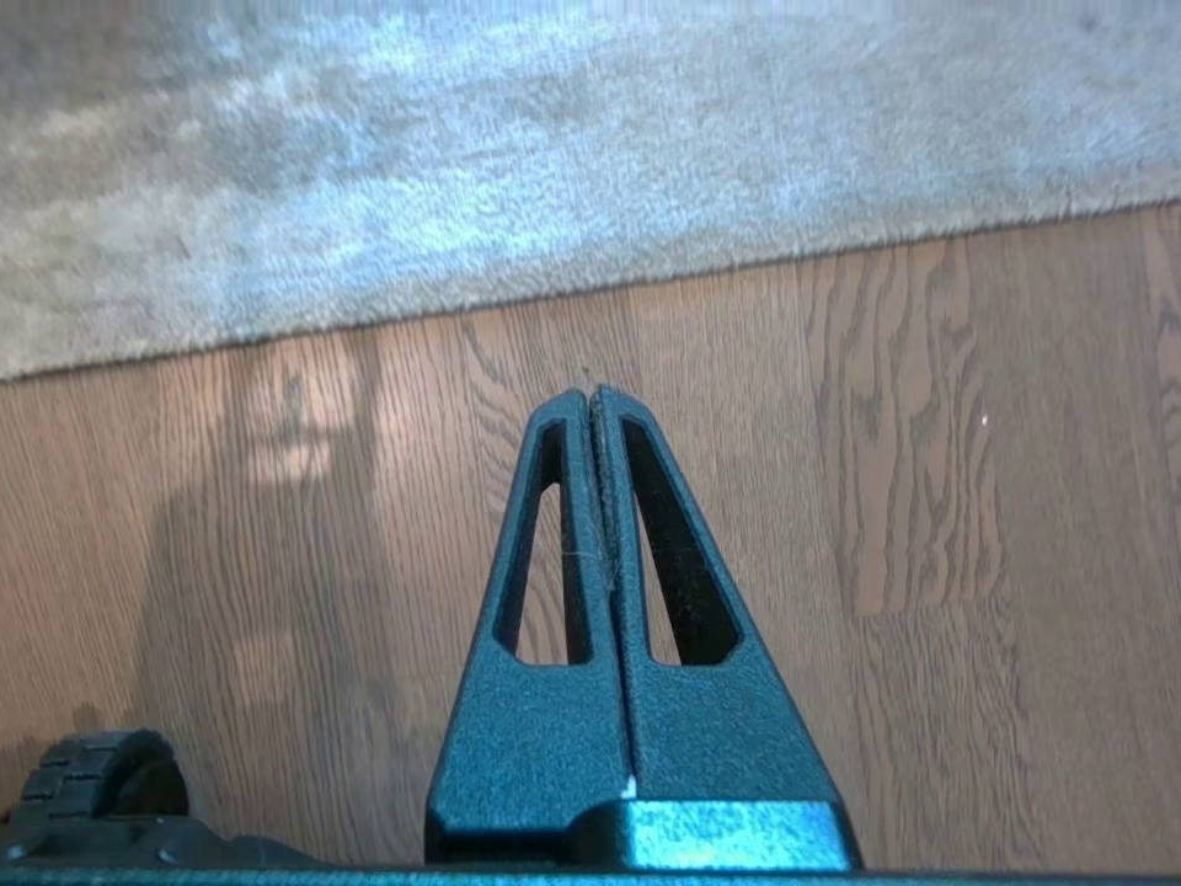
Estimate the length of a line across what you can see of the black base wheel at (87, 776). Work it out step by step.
Actual size ≈ 10.2 cm
Endpoints: (26, 781), (178, 771)
Size in the image = √((178 - 26)² + (781 - 771)²) = 152 px
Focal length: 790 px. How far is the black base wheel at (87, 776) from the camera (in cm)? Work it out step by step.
Distance = focal length × actual size / size in the image = 790 × 10.2 / 152 = 53.0 cm
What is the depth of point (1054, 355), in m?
0.578
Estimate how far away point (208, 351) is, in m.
0.598
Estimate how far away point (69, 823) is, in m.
0.443
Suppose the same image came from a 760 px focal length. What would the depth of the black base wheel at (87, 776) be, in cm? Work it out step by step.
Distance = focal length × actual size / size in the image = 760 × 10.2 / 152 = 51.0 cm
